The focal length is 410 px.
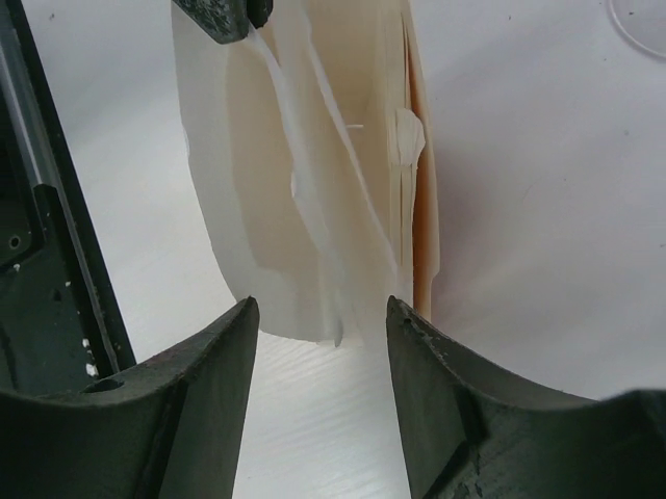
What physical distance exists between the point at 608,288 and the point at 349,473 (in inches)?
6.50

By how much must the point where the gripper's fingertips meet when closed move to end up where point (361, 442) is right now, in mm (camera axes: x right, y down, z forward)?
(19, 83, 71)

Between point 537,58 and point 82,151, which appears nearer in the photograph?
point 537,58

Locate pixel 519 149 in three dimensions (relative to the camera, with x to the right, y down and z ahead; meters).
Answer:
(0.102, -0.057, 0.221)

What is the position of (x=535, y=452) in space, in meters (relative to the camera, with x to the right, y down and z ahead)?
(0.025, 0.025, 0.050)

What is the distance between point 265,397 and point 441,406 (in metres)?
0.18

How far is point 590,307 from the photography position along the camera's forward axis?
0.662ft

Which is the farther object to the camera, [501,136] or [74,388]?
[74,388]

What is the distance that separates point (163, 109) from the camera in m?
0.29

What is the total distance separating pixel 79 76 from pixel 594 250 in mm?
370

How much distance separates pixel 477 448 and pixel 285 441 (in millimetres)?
193

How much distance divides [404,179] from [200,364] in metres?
0.09

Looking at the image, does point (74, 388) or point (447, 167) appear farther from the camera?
point (74, 388)

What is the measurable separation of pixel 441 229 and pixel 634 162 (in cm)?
10.2

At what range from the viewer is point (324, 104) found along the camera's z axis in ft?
0.43

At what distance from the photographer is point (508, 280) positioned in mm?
213

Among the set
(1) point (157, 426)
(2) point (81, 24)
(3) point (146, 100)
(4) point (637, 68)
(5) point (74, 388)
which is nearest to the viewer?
(1) point (157, 426)

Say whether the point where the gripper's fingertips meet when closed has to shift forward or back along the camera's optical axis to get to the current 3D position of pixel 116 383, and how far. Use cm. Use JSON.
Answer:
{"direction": "back", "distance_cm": 7.4}

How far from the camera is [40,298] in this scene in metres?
0.29

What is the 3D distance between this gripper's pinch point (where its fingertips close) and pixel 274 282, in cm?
2.2

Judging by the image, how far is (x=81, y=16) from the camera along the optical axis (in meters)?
0.32

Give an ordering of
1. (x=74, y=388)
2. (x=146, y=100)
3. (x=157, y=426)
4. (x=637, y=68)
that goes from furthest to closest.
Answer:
1. (x=146, y=100)
2. (x=74, y=388)
3. (x=637, y=68)
4. (x=157, y=426)

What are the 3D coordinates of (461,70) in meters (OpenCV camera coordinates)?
(0.075, -0.107, 0.236)

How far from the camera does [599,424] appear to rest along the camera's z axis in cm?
4.0

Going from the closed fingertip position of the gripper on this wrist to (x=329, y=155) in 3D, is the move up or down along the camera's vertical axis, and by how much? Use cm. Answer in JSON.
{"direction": "up", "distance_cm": 5.3}

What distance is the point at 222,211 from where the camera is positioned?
0.14m

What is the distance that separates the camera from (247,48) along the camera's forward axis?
0.11 m
